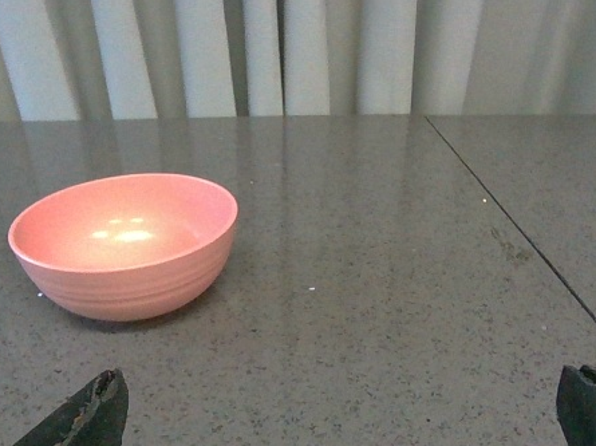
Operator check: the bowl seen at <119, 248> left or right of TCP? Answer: left
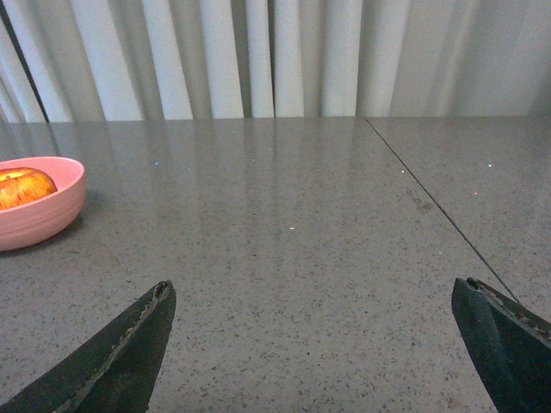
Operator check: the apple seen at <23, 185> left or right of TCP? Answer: left
